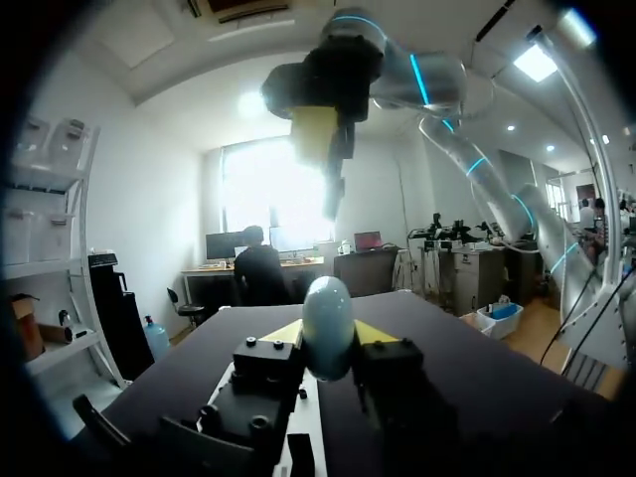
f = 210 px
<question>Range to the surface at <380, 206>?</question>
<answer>Maybe 2804 millimetres.</answer>
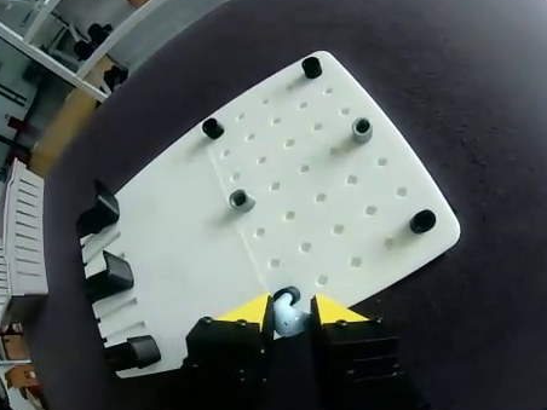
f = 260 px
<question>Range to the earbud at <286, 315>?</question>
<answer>Maybe 98 millimetres.</answer>
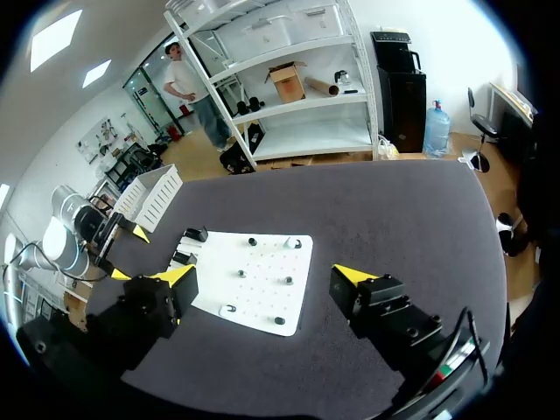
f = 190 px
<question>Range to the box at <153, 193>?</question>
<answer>Maybe 484 millimetres.</answer>
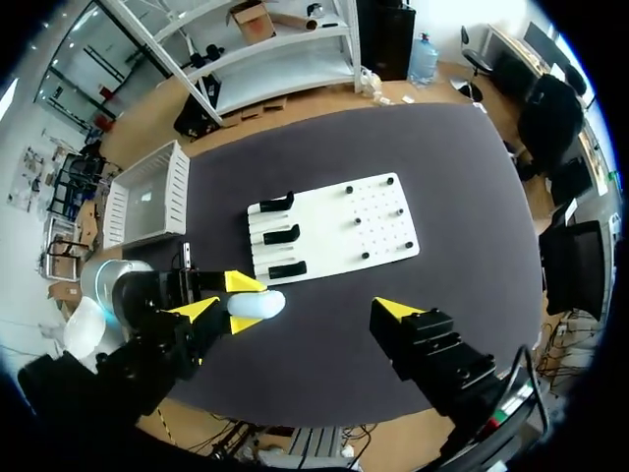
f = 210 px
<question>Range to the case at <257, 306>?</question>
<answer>Maybe 171 millimetres.</answer>
